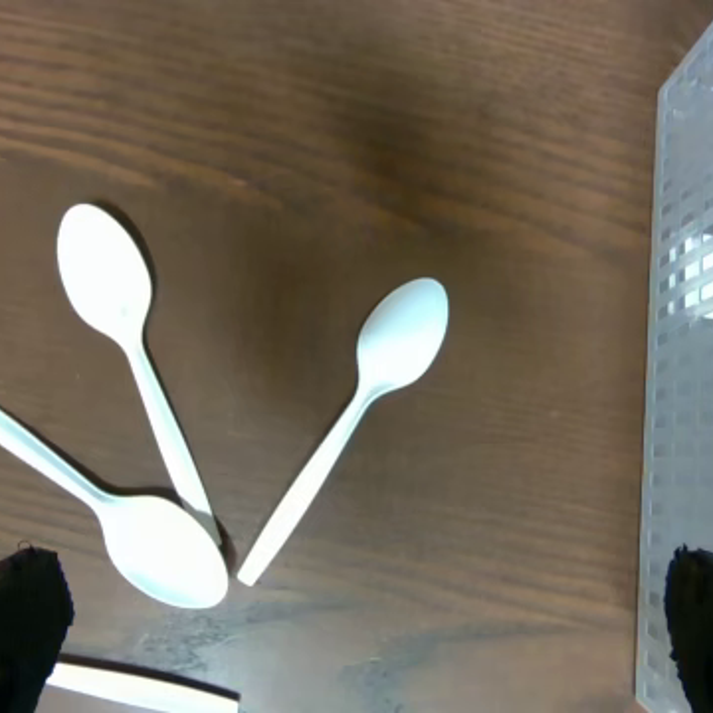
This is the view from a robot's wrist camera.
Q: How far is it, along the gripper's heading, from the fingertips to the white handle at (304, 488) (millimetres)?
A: 172 mm from the fingertips.
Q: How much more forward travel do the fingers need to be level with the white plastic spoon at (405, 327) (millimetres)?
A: 218 mm in the pointing direction.
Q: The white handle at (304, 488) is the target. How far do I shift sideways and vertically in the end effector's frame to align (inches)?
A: The gripper should go 1.0 in to the left and 4.5 in down.
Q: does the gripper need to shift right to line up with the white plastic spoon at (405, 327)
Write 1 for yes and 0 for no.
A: 1
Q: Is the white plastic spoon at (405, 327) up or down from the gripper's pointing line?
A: Go down.
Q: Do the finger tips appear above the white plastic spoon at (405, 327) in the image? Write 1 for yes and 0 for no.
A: 0.
